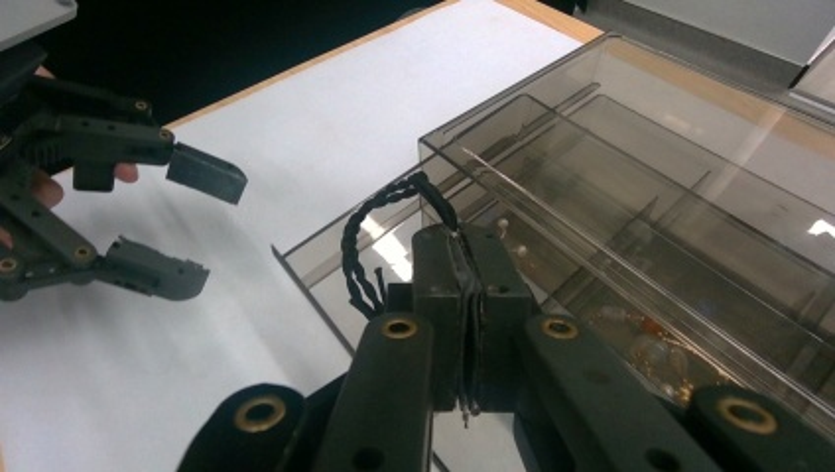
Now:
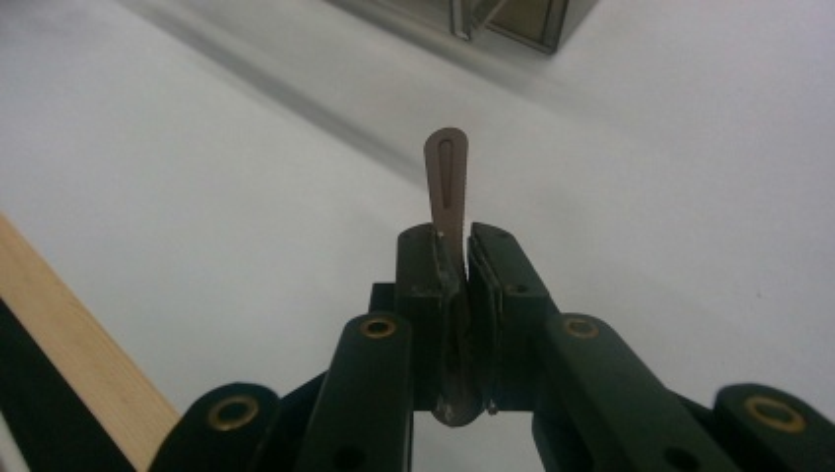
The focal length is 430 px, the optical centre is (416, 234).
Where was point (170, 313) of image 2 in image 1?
out of view
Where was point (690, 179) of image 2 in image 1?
out of view
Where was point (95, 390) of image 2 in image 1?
out of view
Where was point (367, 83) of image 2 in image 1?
out of view
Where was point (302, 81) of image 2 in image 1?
out of view
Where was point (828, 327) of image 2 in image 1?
out of view
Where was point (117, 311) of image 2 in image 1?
out of view
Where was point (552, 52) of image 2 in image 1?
out of view
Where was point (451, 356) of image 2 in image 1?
on the gripper
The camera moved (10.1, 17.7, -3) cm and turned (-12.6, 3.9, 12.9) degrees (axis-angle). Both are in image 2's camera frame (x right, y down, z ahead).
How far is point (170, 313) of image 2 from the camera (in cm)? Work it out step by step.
Match in image 1: out of view, so can't triangulate
Depth: about 18.9 cm
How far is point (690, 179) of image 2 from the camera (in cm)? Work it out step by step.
Match in image 1: out of view, so can't triangulate
Depth: about 18.6 cm
